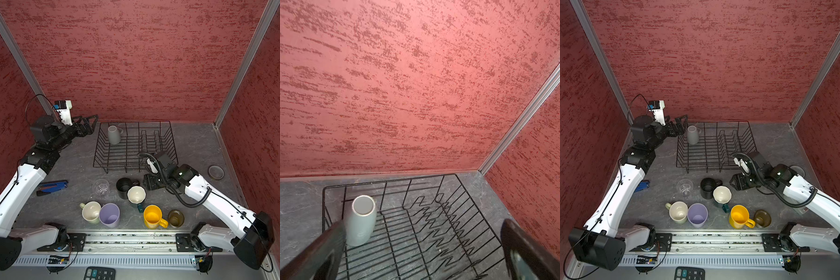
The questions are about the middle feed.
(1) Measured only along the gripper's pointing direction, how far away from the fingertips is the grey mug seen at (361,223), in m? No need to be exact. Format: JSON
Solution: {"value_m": 0.18}
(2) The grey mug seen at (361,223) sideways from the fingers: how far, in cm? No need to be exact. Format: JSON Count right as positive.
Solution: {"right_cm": -14}
